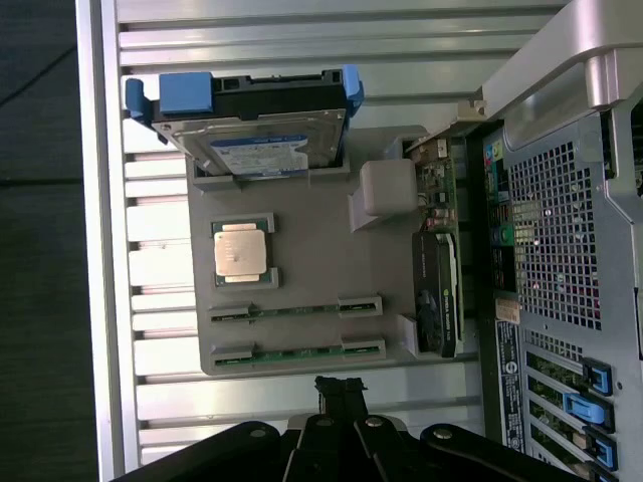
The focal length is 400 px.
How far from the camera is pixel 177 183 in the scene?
0.35 meters

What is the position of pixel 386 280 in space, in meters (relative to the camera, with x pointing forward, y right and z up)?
(0.349, 0.058, -0.031)

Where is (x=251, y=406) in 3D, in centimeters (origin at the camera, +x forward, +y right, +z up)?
(35.2, -6.2, -14.4)

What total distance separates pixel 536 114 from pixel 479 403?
24.9 centimetres

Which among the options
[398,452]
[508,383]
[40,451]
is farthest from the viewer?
[40,451]

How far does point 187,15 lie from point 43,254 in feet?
3.69

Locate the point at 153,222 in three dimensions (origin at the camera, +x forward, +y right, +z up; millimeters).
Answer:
(354, -150, 21)

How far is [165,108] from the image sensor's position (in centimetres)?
19.6

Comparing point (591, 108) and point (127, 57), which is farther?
point (127, 57)

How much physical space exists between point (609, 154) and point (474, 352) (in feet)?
0.68

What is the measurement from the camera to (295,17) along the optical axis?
36.4 cm

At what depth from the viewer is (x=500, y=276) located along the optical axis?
1.081 feet

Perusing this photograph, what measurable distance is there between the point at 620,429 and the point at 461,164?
23.2 cm

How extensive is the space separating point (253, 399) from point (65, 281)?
1.10 metres

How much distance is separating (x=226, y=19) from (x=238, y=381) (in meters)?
0.33

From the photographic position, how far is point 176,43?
360 mm

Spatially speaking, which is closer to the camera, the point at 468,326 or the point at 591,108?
the point at 591,108

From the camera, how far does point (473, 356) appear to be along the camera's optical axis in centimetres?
35.8

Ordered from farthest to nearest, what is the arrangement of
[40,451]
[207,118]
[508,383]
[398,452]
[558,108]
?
[40,451]
[508,383]
[558,108]
[207,118]
[398,452]

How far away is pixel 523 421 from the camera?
34.1 cm

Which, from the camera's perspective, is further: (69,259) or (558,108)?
(69,259)

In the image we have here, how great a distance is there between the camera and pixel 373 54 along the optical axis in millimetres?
365

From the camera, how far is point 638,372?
0.19m
